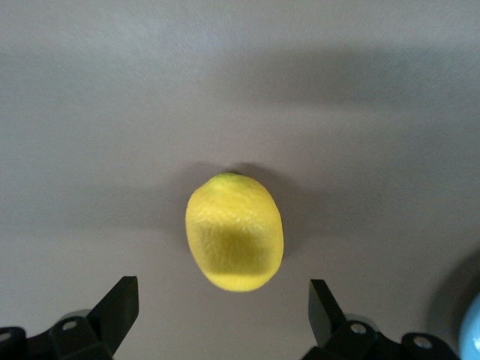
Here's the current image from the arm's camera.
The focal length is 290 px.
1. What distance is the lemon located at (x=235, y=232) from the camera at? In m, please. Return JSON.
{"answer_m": 0.160}
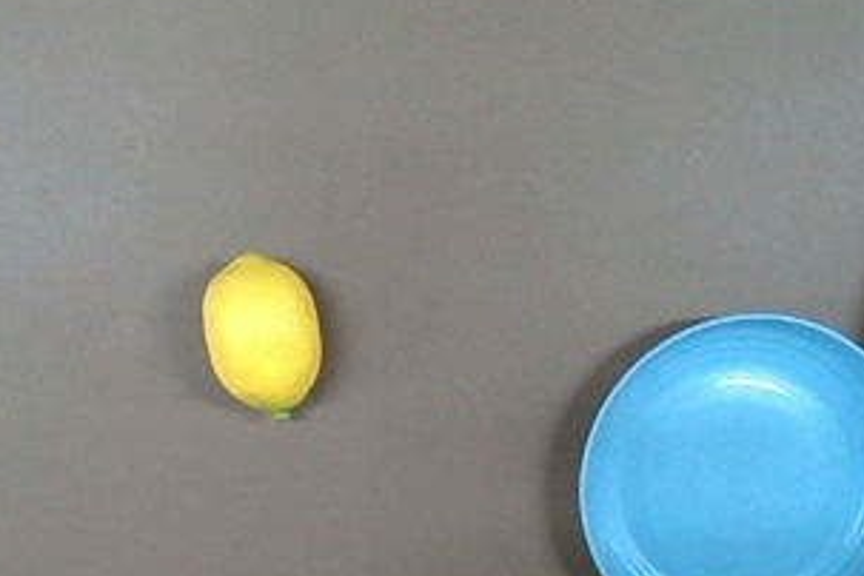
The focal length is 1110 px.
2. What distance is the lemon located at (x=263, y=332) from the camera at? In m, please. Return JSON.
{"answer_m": 0.585}
